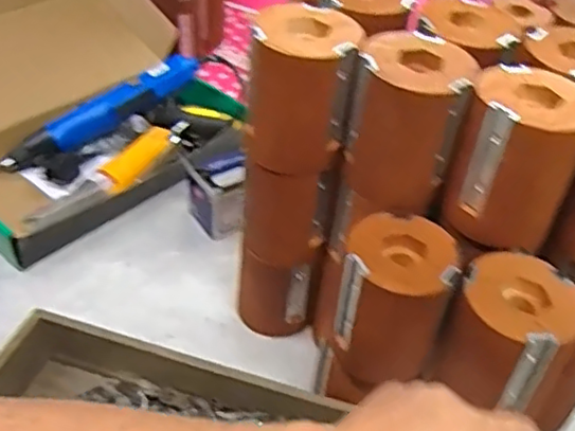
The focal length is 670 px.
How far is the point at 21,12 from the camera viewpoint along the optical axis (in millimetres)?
897

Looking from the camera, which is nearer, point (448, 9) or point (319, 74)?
point (319, 74)

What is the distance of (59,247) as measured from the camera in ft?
2.34

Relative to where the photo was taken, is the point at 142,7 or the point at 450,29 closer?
the point at 450,29

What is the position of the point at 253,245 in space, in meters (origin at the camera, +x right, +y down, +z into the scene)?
(-0.029, 0.026, 0.580)

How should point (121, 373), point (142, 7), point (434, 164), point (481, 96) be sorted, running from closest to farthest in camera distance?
point (481, 96) → point (434, 164) → point (121, 373) → point (142, 7)

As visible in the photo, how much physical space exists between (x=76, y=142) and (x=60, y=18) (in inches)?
9.28

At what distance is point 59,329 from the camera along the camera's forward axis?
56.5cm

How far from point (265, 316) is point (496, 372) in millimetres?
267

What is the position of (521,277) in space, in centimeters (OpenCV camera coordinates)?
(15.7, 4.2, 44.1)

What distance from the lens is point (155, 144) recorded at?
771 mm

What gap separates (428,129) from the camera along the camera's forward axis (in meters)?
0.45

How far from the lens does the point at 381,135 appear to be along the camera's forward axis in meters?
0.47

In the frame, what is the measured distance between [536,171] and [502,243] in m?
0.07

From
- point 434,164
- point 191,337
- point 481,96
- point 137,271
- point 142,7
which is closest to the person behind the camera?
point 481,96

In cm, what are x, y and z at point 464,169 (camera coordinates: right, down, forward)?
(12.3, -3.2, 45.6)

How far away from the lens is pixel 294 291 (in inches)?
24.53

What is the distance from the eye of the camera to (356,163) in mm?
494

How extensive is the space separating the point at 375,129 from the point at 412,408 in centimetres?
19.9

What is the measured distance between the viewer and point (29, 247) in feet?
2.21

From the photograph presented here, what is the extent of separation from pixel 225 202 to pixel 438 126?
32.1cm

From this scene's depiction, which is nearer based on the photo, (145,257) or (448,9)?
(448,9)

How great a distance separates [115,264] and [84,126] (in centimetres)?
18.6
